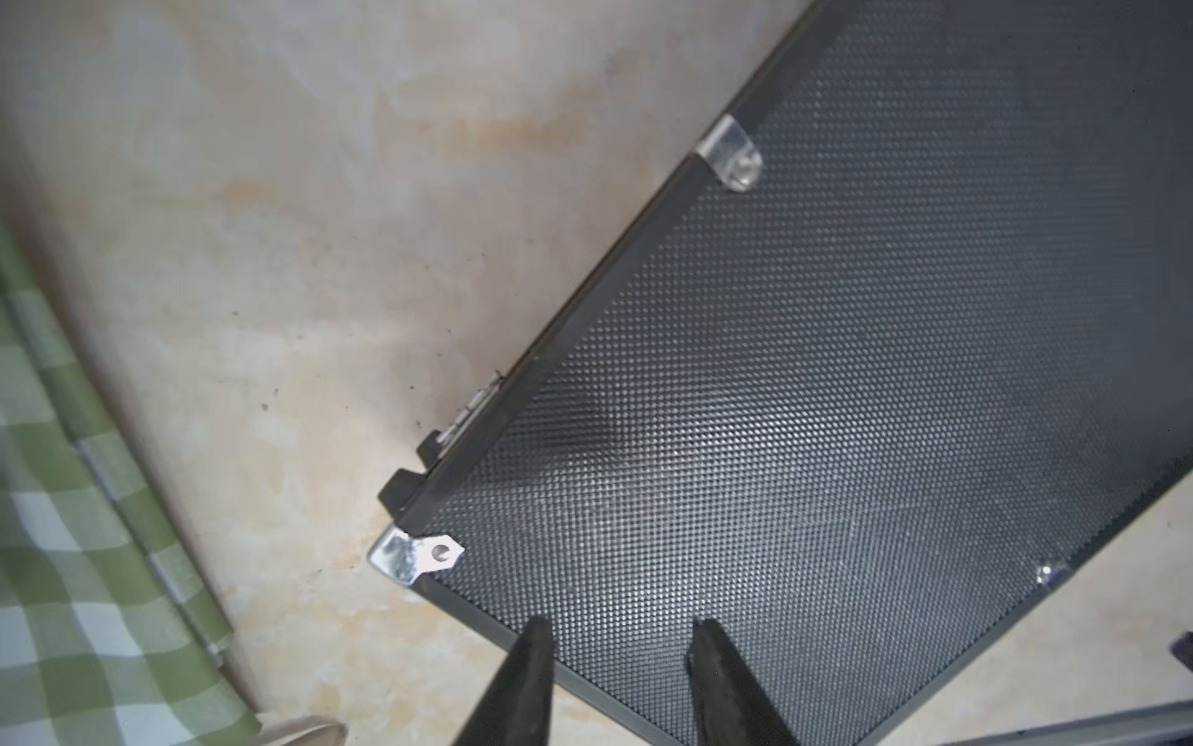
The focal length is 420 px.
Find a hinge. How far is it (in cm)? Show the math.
Position in the image: (727, 148)
Opposite edges: (710, 129), (756, 183)
Size in the image = √((756 − 710)² + (183 − 129)²) = 71 px
Real size ≈ 1.7 cm
Distance = focal length × real size / size in the image = 420 × 1.7 / 71 = 10.1 cm
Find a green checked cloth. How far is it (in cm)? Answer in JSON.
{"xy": [114, 628], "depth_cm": 16.3}
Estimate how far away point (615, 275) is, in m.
0.109
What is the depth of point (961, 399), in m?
0.130
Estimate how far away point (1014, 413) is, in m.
0.134
